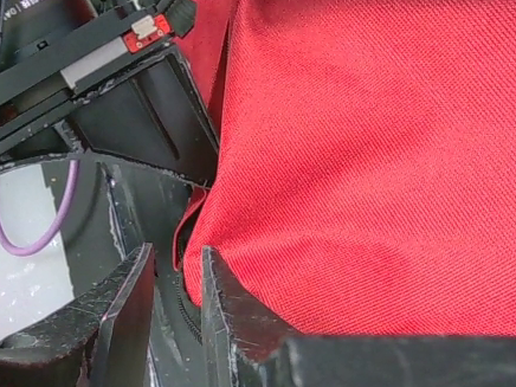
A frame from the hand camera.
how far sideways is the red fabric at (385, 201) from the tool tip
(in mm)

69 right

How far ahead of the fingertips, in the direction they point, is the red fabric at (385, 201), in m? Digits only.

0.017

